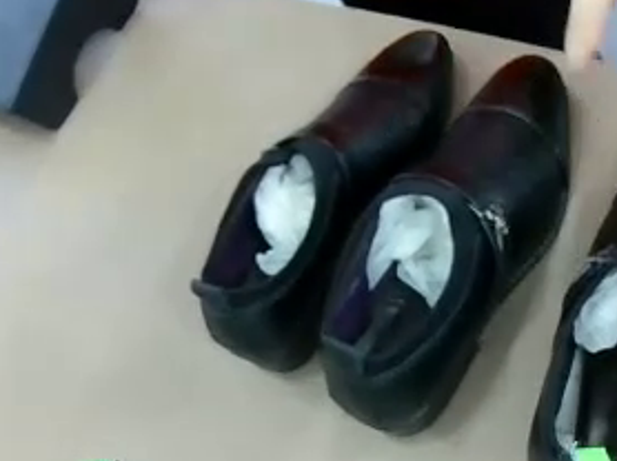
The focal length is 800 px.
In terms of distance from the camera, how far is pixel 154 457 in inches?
20.58

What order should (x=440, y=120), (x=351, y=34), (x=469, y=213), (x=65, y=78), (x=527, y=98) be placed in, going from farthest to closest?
(x=65, y=78), (x=351, y=34), (x=440, y=120), (x=527, y=98), (x=469, y=213)

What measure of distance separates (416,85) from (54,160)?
0.346 meters

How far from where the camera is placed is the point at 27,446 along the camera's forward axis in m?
0.565

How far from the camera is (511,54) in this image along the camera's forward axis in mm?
576

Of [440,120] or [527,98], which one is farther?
[440,120]

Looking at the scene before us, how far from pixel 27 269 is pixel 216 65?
0.780 ft

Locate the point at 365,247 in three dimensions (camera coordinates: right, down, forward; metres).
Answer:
(0.031, 0.009, 0.444)

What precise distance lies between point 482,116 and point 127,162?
31.2 centimetres

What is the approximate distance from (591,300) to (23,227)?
49.5 cm

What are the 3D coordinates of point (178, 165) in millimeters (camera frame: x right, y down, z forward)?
(-105, -53, 642)

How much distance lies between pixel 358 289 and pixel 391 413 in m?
0.070

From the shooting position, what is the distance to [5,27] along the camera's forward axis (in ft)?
2.300

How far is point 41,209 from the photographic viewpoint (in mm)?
677

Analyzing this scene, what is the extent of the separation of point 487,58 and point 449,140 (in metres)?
0.125

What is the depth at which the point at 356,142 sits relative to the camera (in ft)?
1.626

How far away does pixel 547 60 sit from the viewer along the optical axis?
52.3 centimetres

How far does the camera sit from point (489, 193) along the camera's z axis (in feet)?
1.444

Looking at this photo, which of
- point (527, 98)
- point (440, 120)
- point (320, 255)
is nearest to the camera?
point (320, 255)

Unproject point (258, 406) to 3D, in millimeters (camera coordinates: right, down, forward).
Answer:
(-33, 115, 515)

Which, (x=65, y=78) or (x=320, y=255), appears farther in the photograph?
(x=65, y=78)

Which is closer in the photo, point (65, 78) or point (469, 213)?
point (469, 213)

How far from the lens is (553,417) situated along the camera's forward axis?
375 millimetres
